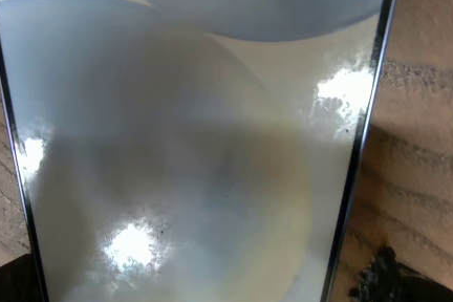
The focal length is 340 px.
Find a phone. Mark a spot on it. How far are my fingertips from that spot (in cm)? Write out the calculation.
Where the fingertips would meet: pixel (209, 274), depth ≈ 9.5 cm
Phone: pixel (189, 70), depth ≈ 7.3 cm
Forward = object depth - fingertip depth = 7.3 - 9.5 = -2.2 cm
Right of the fingertips ≈ -0.4 cm
Down from the fingertips ≈ -5.1 cm
Straight-line distance = √(forward² + right² + down²) = √((-2.2)² + (-0.4)² + (-5.1)²) = 5.6 cm
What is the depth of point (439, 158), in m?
0.083
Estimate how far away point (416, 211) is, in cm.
8.8
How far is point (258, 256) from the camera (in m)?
0.091
